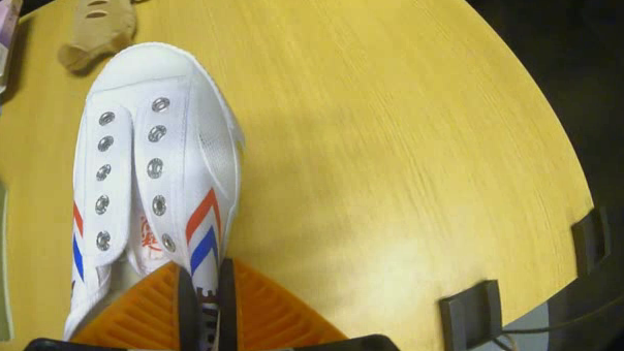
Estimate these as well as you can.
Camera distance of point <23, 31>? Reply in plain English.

The distance between the lens and point <23, 31> is 46.0 centimeters.

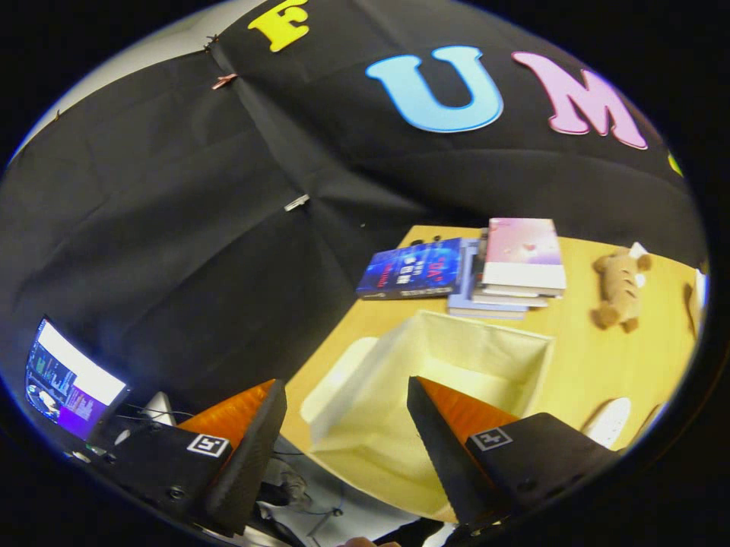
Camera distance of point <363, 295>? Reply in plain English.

The distance between the lens and point <363, 295> is 67.3 centimeters.

